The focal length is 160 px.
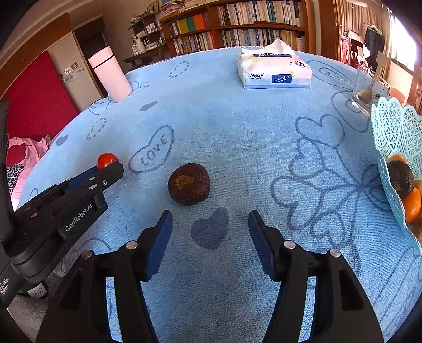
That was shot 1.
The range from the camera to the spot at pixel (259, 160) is 0.16 metres.
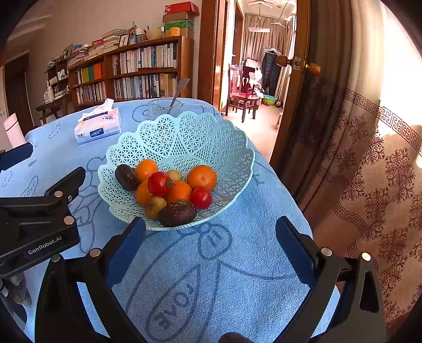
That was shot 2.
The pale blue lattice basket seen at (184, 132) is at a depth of 0.29 metres.
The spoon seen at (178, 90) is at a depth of 0.34 metres.
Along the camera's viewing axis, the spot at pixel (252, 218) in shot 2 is 0.19 metres out.
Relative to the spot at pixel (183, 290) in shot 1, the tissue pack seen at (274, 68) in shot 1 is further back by 0.10 metres.
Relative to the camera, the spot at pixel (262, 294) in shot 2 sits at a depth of 0.12 metres.
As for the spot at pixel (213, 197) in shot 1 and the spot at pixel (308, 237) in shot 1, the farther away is the spot at pixel (213, 197) in shot 1.
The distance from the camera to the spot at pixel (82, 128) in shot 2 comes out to 0.30 metres.
